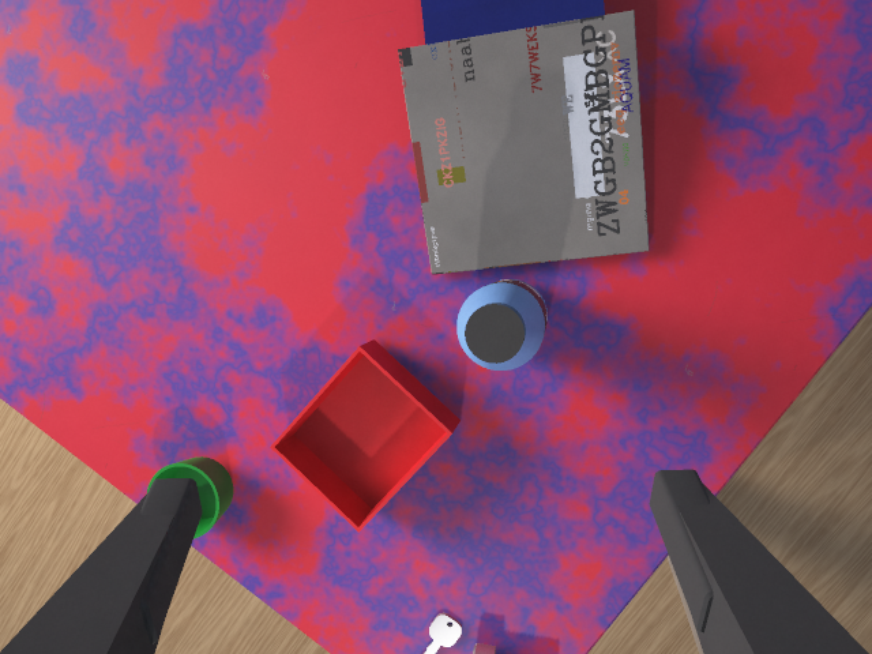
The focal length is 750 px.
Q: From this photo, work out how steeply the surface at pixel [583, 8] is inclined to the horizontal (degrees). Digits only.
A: 0
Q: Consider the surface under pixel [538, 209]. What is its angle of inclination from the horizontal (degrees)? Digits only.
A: 13
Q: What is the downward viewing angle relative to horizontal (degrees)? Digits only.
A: 79
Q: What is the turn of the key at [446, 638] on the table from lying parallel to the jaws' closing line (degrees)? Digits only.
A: 56
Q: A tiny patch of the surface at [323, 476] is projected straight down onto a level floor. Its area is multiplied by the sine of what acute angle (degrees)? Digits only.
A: 0
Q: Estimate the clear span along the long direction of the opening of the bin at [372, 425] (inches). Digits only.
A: 3
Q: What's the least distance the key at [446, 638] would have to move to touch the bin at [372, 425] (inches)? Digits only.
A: 3
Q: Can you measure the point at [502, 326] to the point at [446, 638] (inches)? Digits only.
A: 10
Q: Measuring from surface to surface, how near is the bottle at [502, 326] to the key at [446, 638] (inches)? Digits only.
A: 7
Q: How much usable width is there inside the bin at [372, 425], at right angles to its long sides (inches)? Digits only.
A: 3
